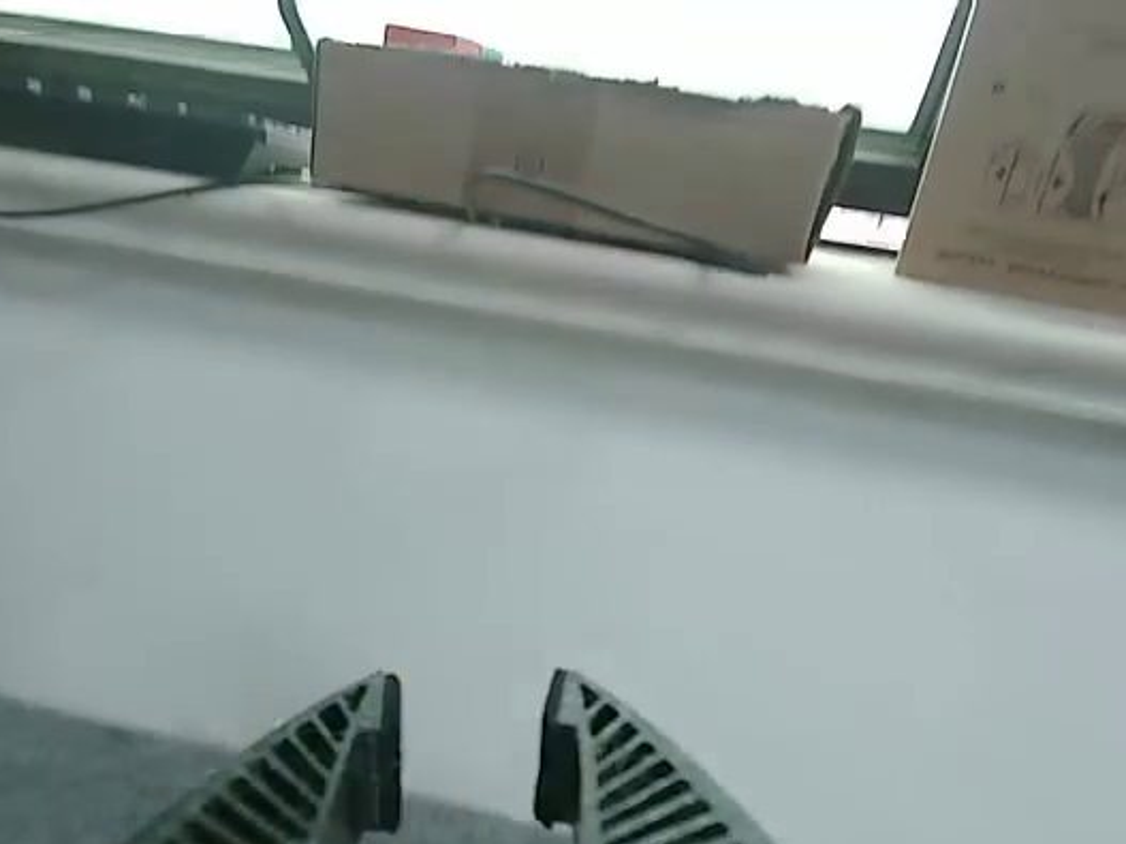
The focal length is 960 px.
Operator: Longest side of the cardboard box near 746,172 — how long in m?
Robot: around 0.180 m
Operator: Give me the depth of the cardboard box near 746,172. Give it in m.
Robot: The camera is 0.319 m from the cardboard box near 746,172.
